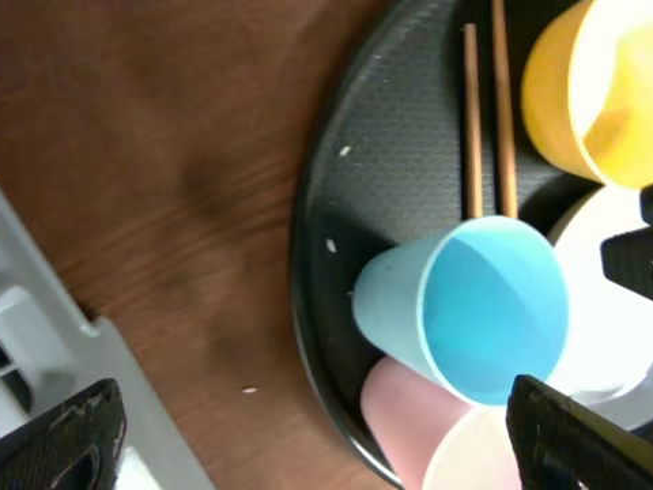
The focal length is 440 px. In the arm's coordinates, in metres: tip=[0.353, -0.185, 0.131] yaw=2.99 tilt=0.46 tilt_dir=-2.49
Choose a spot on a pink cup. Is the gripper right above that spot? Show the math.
Pink cup: at (444, 437)
Going straight down, the gripper lands at: (229, 275)
Error right in the image ≈ 0.074 m
Error up in the image ≈ -0.054 m
Image right, in the arm's axes = (cos(yaw), sin(yaw)) = (cos(2.99), sin(2.99)) = (-0.989, 0.151)
Image up, in the arm's axes = (-sin(yaw), cos(yaw)) = (-0.151, -0.989)
Move = error right × image right + error up × image up = 0.074 × (-0.989, 0.151) + (-0.054) × (-0.151, -0.989) = (-0.065, 0.065) m
Goal = tip + move = (0.353, -0.185) + (-0.065, 0.065) = (0.288, -0.120) m
Length of the move = √((-0.065)² + 0.065²) = 0.092 m
Lined up (within 0.02 m)? 0.092 ≥ 0.02, so no
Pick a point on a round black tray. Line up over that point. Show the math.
Round black tray: at (380, 184)
Going straight down, the gripper lands at: (229, 275)
Error right in the image ≈ 0.083 m
Error up in the image ≈ 0.048 m
Image right, in the arm's axes = (cos(yaw), sin(yaw)) = (cos(2.99), sin(2.99)) = (-0.989, 0.151)
Image up, in the arm's axes = (-sin(yaw), cos(yaw)) = (-0.151, -0.989)
Move = error right × image right + error up × image up = 0.083 × (-0.989, 0.151) + 0.048 × (-0.151, -0.989) = (-0.089, -0.035) m
Goal = tip + move = (0.353, -0.185) + (-0.089, -0.035) = (0.264, -0.220) m
Length of the move = √((-0.089)² + (-0.035)²) = 0.096 m
Lined up already (within 0.02 m)? 0.096 ≥ 0.02, so no
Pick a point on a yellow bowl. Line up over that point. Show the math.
Yellow bowl: at (625, 86)
Going straight down, the gripper lands at: (229, 275)
Error right in the image ≈ 0.252 m
Error up in the image ≈ 0.114 m
Image right, in the arm's axes = (cos(yaw), sin(yaw)) = (cos(2.99), sin(2.99)) = (-0.989, 0.151)
Image up, in the arm's axes = (-sin(yaw), cos(yaw)) = (-0.151, -0.989)
Move = error right × image right + error up × image up = 0.252 × (-0.989, 0.151) + 0.114 × (-0.151, -0.989) = (-0.266, -0.075) m
Goal = tip + move = (0.353, -0.185) + (-0.266, -0.075) = (0.087, -0.260) m
Length of the move = √((-0.266)² + (-0.075)²) = 0.276 m
Lined up already (within 0.02 m)? 0.276 ≥ 0.02, so no
